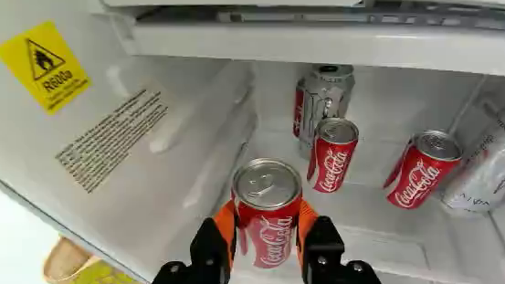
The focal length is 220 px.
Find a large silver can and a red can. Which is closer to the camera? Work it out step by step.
Large silver can: at (330, 82), depth ≈ 27.6 cm
Red can: at (431, 154), depth ≈ 24.8 cm
Comparison: 24.8 < 27.6
Answer: red can
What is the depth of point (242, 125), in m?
0.381
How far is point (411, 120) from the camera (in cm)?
40.0
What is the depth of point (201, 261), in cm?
12.3
